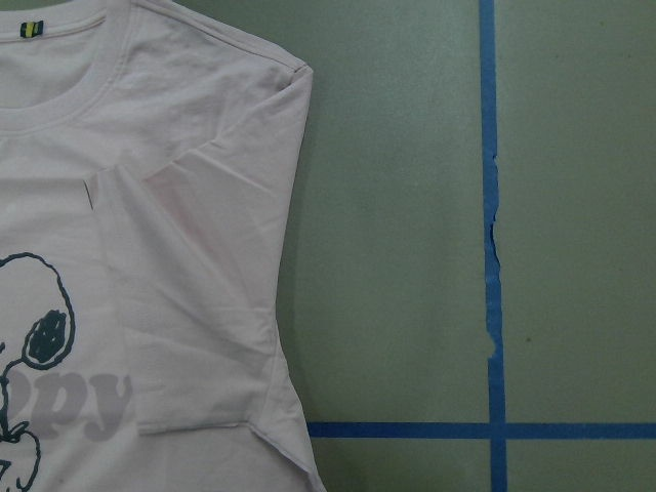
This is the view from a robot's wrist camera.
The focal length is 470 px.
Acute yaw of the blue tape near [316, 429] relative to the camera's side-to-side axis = 1 degree
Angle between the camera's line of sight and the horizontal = 84 degrees
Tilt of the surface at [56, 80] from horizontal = 1 degree
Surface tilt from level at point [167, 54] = 0 degrees
